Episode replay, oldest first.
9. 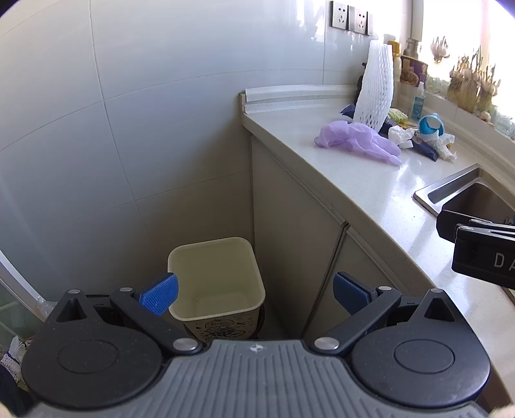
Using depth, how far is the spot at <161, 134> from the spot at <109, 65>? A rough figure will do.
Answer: Approx. 0.16 meters
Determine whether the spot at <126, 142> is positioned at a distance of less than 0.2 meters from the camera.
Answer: No
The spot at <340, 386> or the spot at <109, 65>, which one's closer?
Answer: The spot at <340, 386>
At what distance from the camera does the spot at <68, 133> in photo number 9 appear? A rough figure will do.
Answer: Approx. 0.28 meters
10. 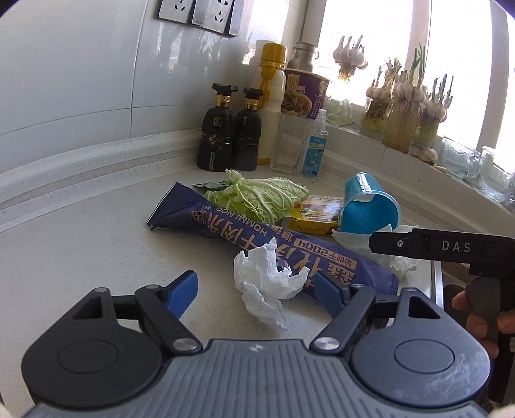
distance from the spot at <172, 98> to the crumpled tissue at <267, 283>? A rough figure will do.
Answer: Approx. 0.31 meters
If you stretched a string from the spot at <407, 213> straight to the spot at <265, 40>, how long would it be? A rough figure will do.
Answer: Approx. 0.44 meters
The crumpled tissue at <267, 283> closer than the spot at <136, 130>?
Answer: Yes
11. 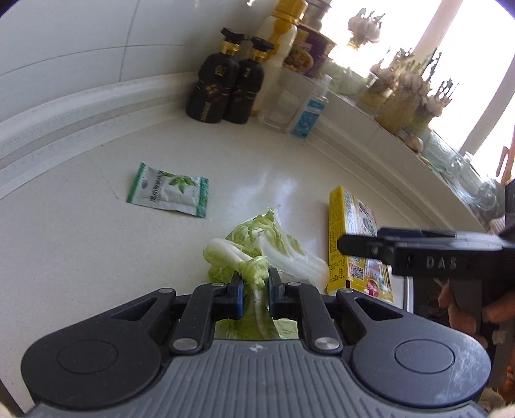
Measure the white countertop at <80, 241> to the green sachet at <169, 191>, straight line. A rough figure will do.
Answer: Approx. 0.09 meters
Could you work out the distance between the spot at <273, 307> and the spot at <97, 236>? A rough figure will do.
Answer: Approx. 0.14 meters
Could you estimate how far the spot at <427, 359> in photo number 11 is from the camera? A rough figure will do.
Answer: Approx. 0.04 meters
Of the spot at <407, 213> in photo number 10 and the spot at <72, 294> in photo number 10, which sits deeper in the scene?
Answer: The spot at <407, 213> in photo number 10
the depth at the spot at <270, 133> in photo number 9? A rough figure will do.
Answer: Approx. 0.38 meters
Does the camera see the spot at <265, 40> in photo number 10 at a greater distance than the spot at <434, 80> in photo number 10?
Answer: Yes
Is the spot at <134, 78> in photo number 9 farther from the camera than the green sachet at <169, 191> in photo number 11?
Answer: Yes
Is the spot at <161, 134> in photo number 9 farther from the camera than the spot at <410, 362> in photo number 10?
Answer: Yes
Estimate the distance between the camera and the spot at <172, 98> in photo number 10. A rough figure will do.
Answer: Approx. 0.31 meters
